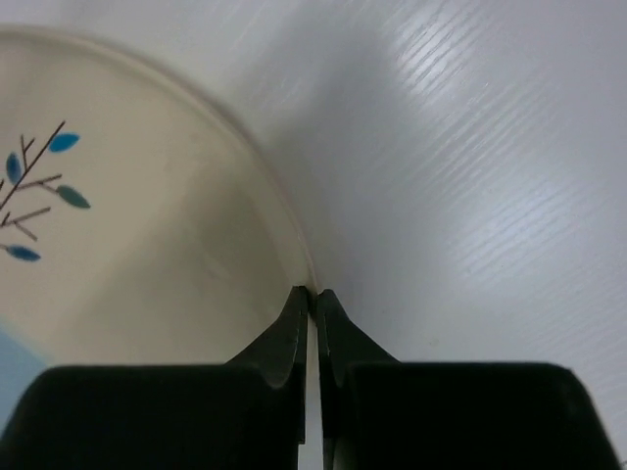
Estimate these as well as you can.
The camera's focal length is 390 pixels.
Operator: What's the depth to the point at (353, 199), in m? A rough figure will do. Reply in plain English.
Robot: Looking through the camera, the point at (353, 199) is about 0.15 meters away.
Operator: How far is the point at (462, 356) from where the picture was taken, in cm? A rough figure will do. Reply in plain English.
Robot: Looking through the camera, the point at (462, 356) is about 16 centimeters away.
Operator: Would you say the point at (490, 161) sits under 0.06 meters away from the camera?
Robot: no
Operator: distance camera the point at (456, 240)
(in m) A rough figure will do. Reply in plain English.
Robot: Along the camera's viewing axis, the point at (456, 240) is 0.15 meters out.
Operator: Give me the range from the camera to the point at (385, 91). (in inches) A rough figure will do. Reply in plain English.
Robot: The camera is separated from the point at (385, 91) by 5 inches.
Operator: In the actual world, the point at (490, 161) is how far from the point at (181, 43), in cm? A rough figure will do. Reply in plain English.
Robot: From the point at (490, 161) to the point at (181, 43) it is 11 centimeters.
